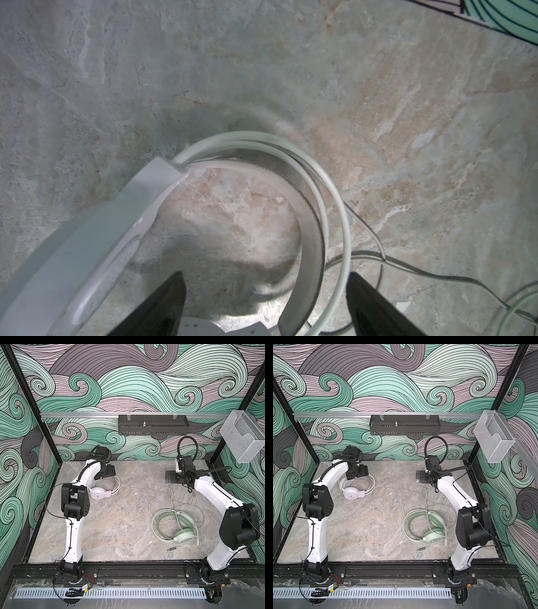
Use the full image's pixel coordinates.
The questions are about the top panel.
Input: Compared with the spot at 373,32, is the spot at 343,209 closer to the camera?
Output: Yep.
Input: How distant is the spot at 343,209 from the spot at 216,300? Reply in plain English.
Output: Straight-line distance, the spot at 216,300 to the spot at 343,209: 5.9 inches.
Input: What depth does the camera see the spot at 42,51 at? Use a full sentence.
Output: The spot at 42,51 lies at roughly 6.3 inches from the camera.
Input: Tell me how far into the scene the spot at 356,292 sits, measured from the camera. Use a full sentence.
Output: Along the camera's viewing axis, the spot at 356,292 is 3.4 inches out.
Input: How much distance separates the camera from the spot at 276,212? Use a full sentence.
Output: The camera is separated from the spot at 276,212 by 7.6 inches.
Input: Which is further off, the spot at 65,259 or the spot at 216,300? Use a full sentence.
Output: Of the spot at 65,259 and the spot at 216,300, the more distant from the viewpoint is the spot at 216,300.
